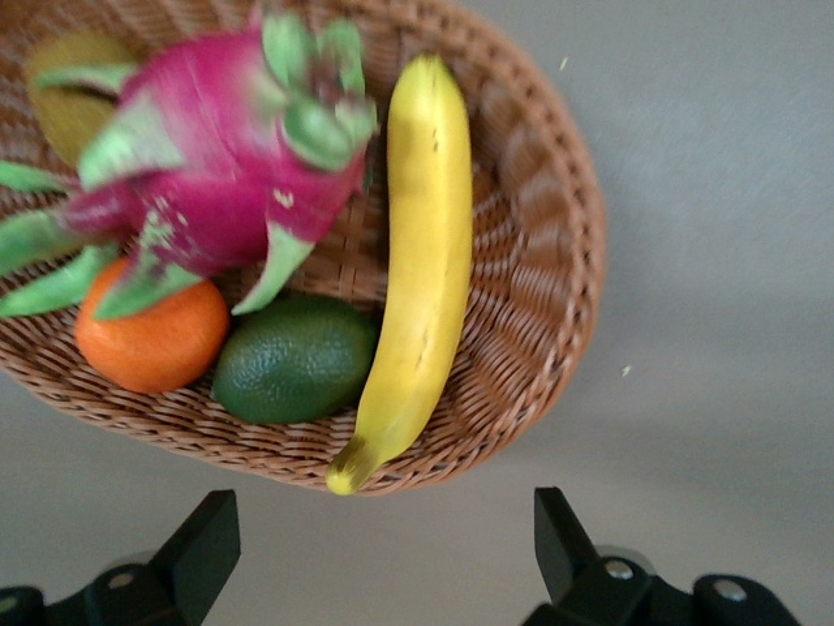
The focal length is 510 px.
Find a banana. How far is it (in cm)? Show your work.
Position in the image: (430, 153)
Opposite edges: (384, 462), (451, 75)
Span in the image = √((451 - 384)² + (462 - 75)²) = 393 px
True span ≈ 17.7 cm
Depth = focal length · true span / span in the image = 510 · 17.7 / 393 = 23.0 cm
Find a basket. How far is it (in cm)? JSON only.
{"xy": [540, 215], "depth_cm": 24.4}
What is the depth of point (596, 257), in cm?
22.3
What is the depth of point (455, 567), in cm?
34.8
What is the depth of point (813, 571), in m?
0.33
